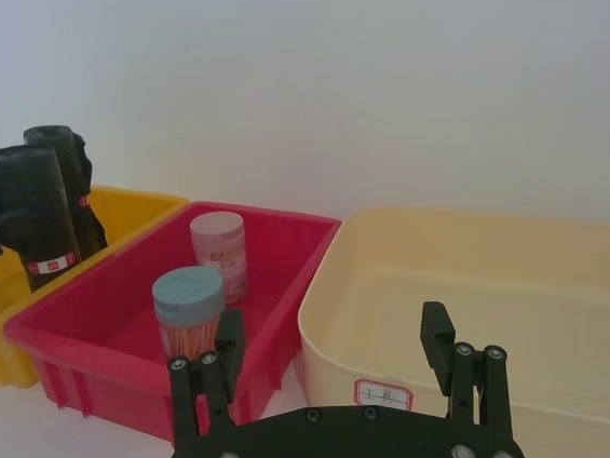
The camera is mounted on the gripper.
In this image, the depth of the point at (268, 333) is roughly 10.9 inches.
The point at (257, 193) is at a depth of 21.9 inches.
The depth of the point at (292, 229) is 17.5 inches.
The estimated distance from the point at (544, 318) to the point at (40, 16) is 27.5 inches.
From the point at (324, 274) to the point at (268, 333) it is 3.2 inches.
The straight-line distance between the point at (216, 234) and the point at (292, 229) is 3.6 inches.
